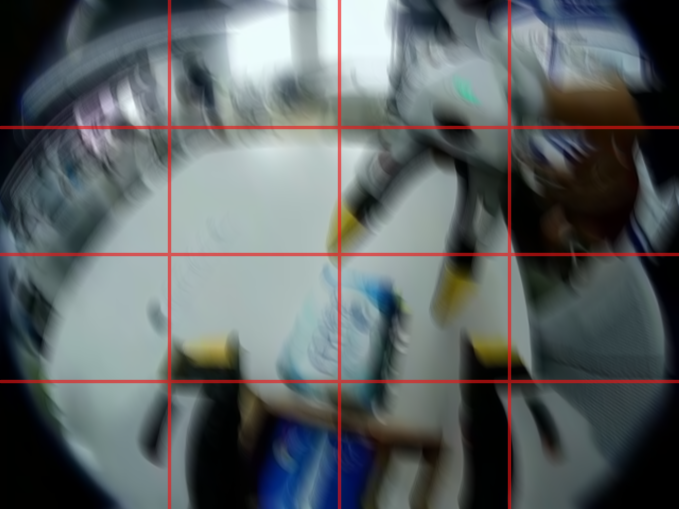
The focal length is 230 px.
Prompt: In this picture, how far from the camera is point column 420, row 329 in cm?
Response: 27.3

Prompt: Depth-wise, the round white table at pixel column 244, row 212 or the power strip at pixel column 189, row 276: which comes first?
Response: power strip

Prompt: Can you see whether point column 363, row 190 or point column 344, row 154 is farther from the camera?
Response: point column 344, row 154

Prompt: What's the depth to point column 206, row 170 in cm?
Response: 60.7

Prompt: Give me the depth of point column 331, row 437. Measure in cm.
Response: 14.3

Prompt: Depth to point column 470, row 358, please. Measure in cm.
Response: 8.4

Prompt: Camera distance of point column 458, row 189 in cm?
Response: 49.3

